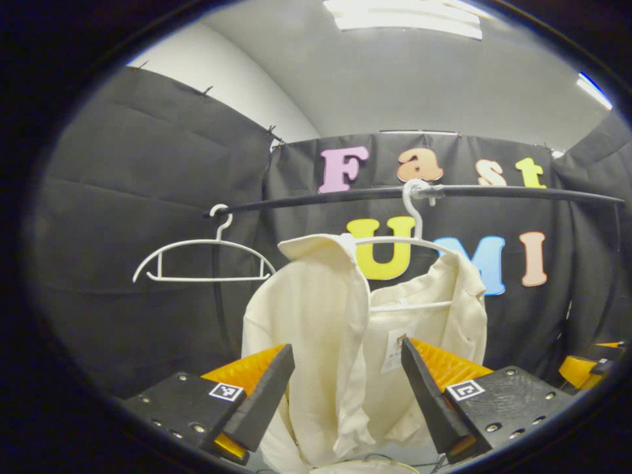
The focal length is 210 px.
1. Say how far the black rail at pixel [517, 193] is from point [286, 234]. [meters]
Estimated: 1.136 meters.
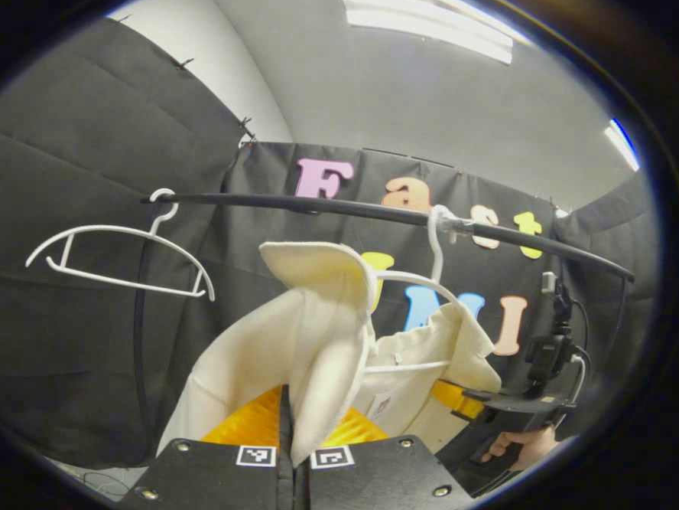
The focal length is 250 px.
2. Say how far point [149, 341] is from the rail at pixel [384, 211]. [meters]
Estimated: 1.078 meters.
